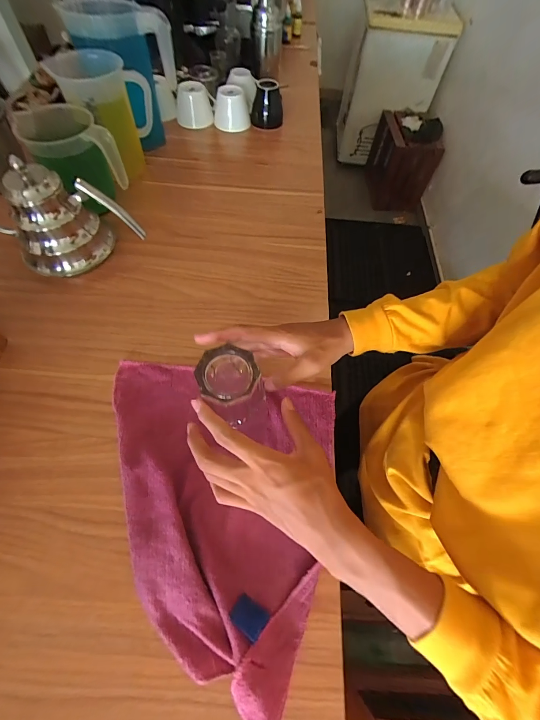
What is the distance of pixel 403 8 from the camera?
175.1 cm

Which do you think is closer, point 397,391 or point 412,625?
point 412,625

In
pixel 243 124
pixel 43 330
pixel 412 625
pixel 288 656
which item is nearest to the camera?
pixel 412 625

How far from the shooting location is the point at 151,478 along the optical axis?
35.2 centimetres

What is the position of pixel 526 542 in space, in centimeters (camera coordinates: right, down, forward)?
(18.9, 13.5, 22.4)

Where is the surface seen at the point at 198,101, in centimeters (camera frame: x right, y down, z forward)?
(-17.4, -63.1, 74.2)

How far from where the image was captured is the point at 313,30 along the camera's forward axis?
1.191m

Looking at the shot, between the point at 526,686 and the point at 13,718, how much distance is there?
41.4 centimetres

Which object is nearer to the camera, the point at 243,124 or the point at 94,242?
the point at 94,242

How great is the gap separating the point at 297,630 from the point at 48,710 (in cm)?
23.3

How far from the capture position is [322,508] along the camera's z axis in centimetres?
25.7

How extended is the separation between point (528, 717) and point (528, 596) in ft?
0.228

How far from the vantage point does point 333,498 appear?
26.5 cm

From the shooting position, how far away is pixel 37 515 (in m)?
0.344

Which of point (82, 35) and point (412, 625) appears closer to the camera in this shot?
point (412, 625)

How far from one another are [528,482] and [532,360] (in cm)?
9.2

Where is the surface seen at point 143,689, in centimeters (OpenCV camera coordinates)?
(-11.8, 30.7, 28.3)

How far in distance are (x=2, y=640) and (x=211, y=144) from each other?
899mm

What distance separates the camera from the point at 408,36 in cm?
171.5

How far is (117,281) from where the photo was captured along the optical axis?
51.1 cm

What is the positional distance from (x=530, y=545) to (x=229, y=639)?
0.275 metres

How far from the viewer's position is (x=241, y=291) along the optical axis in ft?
1.682

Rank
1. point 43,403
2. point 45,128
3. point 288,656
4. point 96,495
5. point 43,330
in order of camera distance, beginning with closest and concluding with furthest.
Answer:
point 288,656
point 96,495
point 43,403
point 43,330
point 45,128
